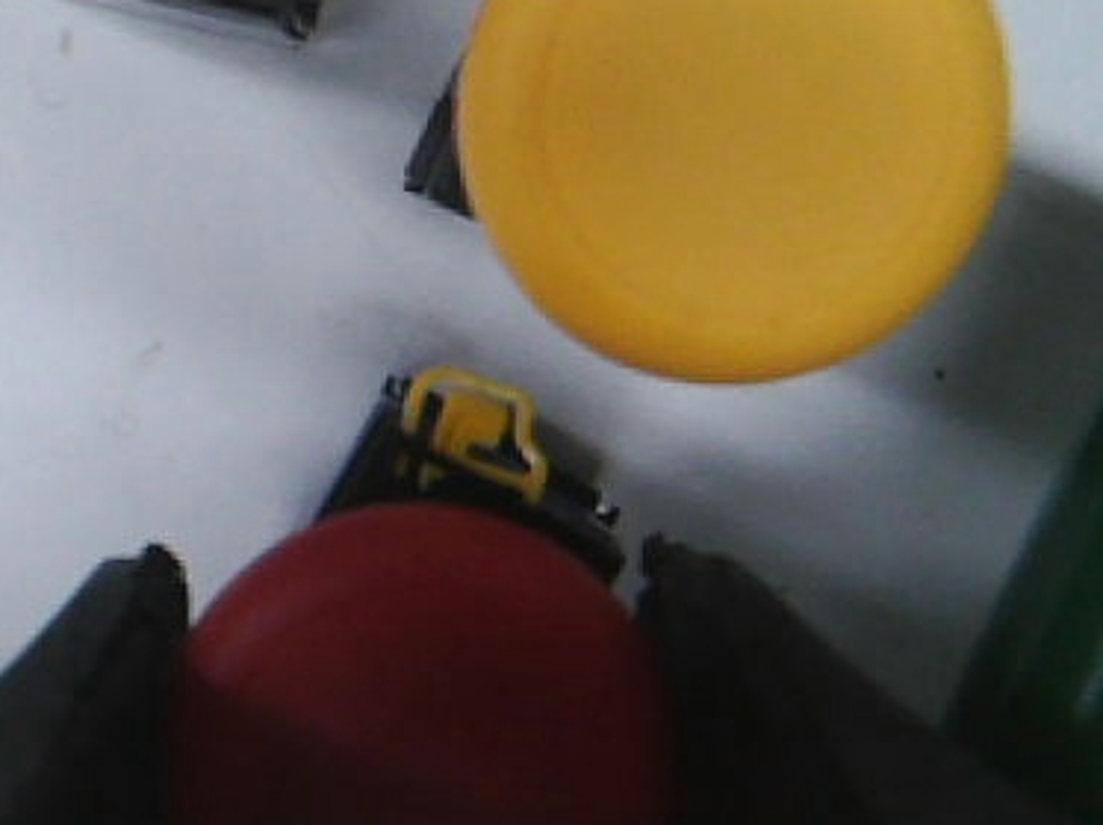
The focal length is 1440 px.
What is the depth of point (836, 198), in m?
0.10
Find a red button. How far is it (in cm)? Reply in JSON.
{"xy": [420, 794], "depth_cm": 10.7}
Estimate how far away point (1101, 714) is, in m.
0.11
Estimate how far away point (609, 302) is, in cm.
10.1
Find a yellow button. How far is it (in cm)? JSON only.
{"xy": [735, 86], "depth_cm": 9.9}
